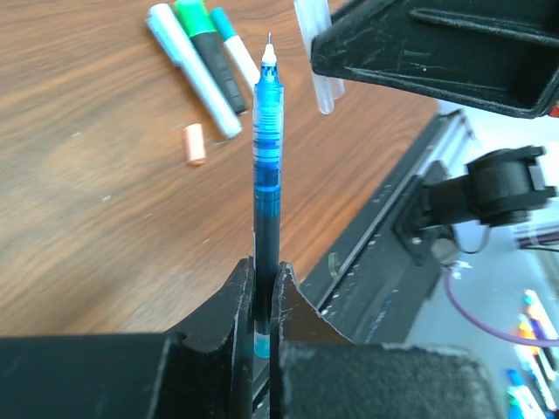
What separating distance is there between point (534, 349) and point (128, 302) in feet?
2.26

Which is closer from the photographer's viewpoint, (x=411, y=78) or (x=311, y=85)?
(x=411, y=78)

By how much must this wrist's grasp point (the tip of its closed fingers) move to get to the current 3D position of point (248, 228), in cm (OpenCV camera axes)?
(-2.4, -1.0, 15.0)

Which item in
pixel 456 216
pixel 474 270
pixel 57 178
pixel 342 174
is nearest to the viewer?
pixel 57 178

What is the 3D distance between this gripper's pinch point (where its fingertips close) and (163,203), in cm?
13.8

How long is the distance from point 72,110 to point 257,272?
0.19 metres

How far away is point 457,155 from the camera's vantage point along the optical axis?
62.2 centimetres

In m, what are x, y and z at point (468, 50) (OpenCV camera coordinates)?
(0.065, -0.057, 0.119)

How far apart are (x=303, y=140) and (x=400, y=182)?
185 mm

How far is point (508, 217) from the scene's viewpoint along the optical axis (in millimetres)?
394

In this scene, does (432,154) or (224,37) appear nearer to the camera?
(224,37)

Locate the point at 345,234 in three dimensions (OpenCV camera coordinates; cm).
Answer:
(6.7, 2.5, 37.9)

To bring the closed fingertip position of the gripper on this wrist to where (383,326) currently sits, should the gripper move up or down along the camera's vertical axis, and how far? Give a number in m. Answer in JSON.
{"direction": "down", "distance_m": 0.101}

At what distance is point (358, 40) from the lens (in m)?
0.12

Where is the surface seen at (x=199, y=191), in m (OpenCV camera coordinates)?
(-0.069, -0.017, 0.276)

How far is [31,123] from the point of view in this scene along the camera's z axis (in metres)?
0.21

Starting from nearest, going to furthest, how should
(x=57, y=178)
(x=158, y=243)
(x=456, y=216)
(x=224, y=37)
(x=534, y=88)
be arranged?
(x=534, y=88)
(x=57, y=178)
(x=158, y=243)
(x=224, y=37)
(x=456, y=216)

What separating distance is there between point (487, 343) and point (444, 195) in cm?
25.2

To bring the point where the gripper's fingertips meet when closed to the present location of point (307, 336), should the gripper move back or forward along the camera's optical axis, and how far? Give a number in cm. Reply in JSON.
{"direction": "back", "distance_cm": 7.6}

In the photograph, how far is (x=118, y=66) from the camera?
256mm

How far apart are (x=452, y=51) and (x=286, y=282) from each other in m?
0.10

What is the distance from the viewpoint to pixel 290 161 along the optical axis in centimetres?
35.0

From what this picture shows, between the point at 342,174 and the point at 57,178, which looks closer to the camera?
the point at 57,178

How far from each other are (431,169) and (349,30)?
0.46 meters

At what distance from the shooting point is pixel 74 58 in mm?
238

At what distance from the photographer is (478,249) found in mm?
574

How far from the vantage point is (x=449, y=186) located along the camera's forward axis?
0.46 metres
